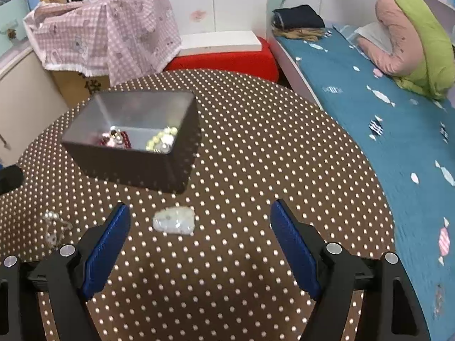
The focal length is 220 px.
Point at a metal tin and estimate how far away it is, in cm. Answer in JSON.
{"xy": [135, 138], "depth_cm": 30.3}
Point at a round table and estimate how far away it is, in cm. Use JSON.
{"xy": [273, 163], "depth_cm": 25.2}
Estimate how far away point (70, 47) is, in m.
0.79
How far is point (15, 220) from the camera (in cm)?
22.8
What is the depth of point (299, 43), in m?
1.14
